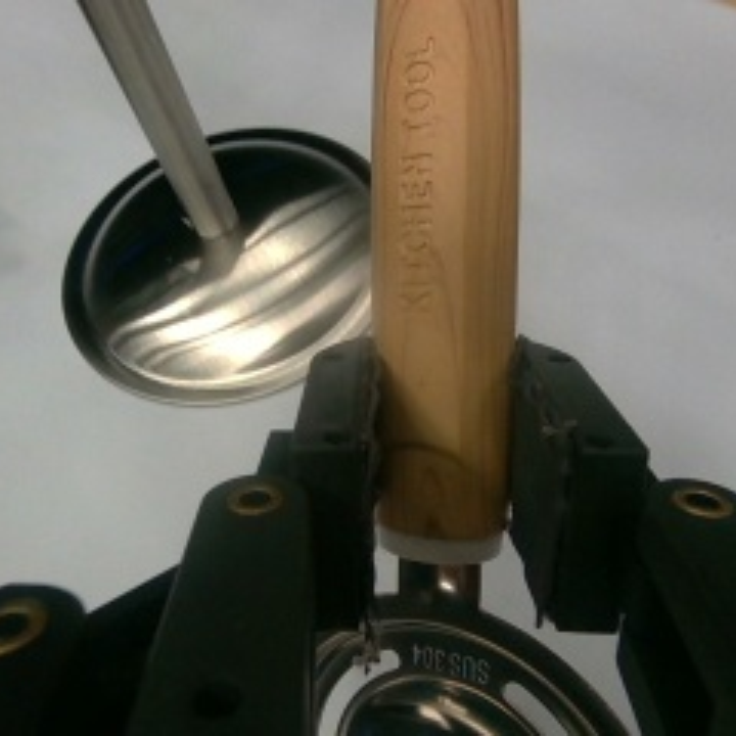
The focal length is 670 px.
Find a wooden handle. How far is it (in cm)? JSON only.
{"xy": [443, 38], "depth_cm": 9.3}
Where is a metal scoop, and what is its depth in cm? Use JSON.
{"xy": [213, 286], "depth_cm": 27.6}
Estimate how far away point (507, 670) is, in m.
0.089
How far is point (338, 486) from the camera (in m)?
0.075
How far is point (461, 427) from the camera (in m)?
0.094
